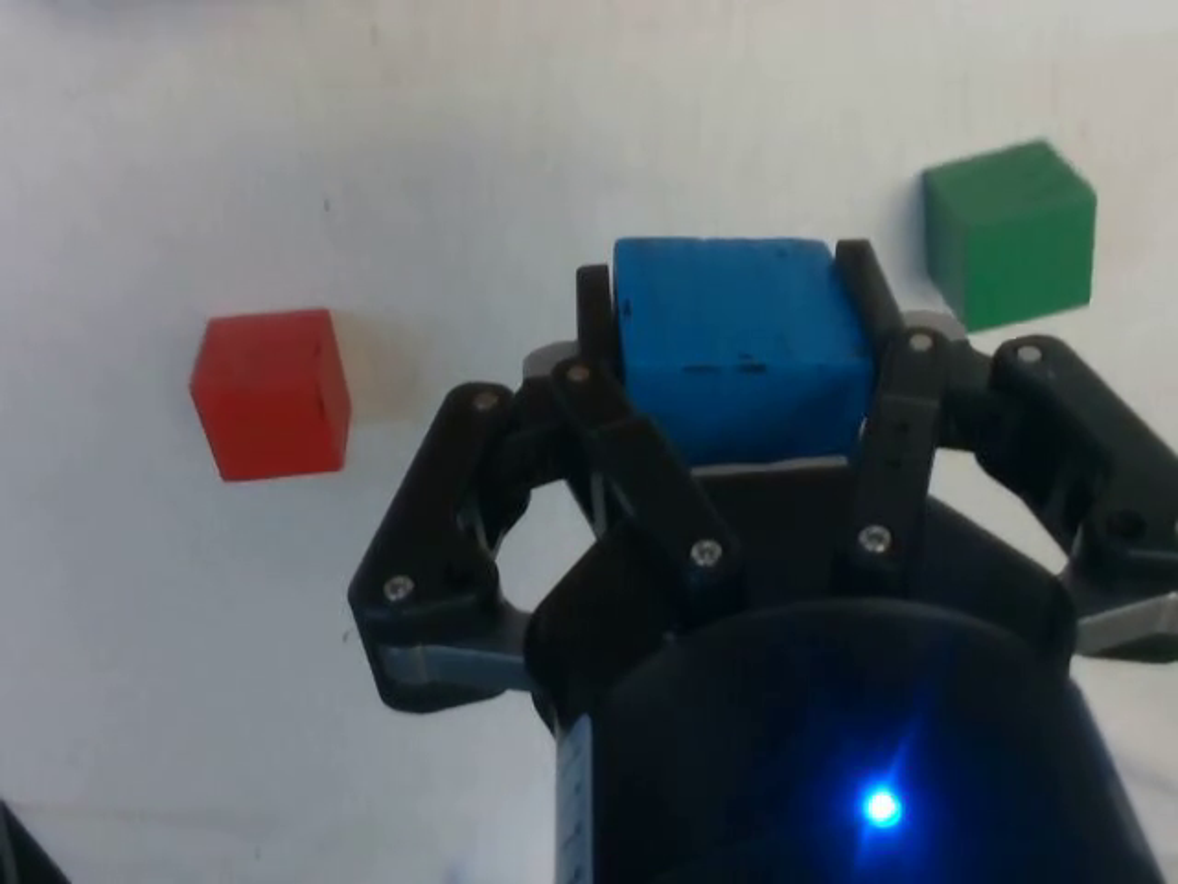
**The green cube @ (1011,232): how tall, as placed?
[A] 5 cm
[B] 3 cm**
A

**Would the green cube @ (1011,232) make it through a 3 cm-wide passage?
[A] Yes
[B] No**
B

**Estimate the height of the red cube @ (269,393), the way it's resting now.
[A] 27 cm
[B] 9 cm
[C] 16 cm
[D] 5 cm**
D

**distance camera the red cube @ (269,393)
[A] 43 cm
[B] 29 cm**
A

